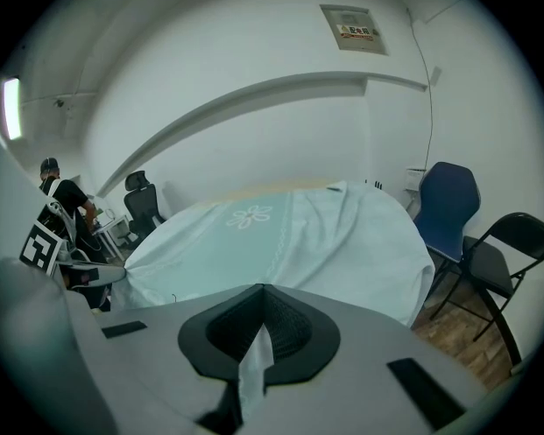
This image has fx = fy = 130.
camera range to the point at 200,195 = 1371 mm
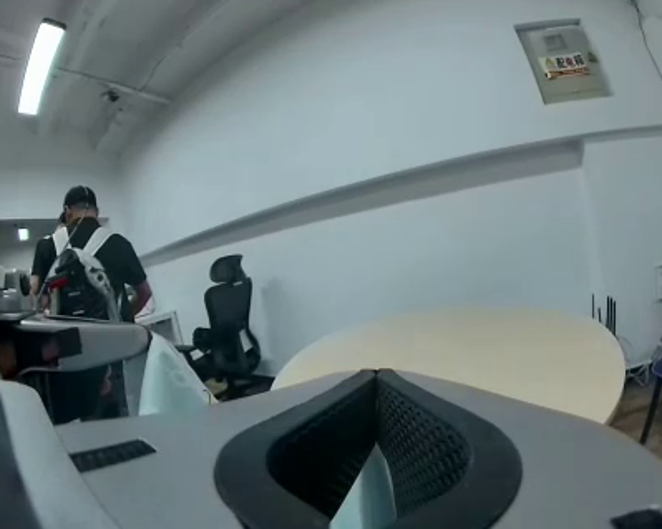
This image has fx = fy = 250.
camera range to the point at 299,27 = 1429 mm
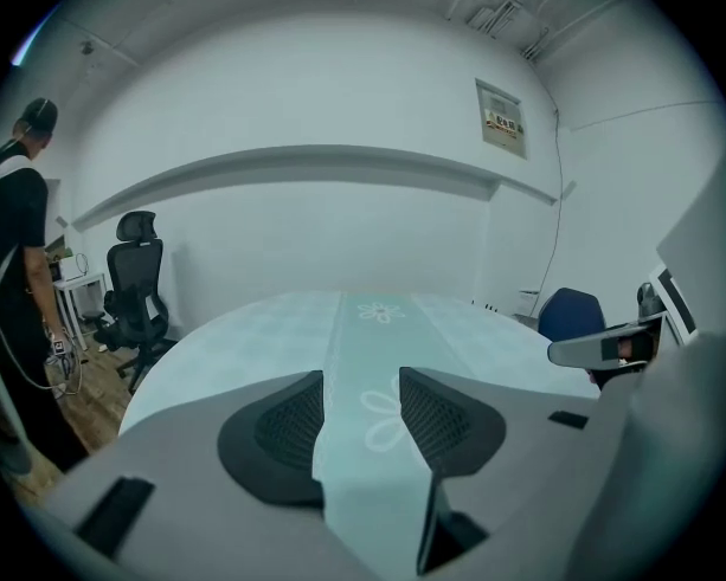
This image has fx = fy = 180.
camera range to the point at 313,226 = 1004 mm
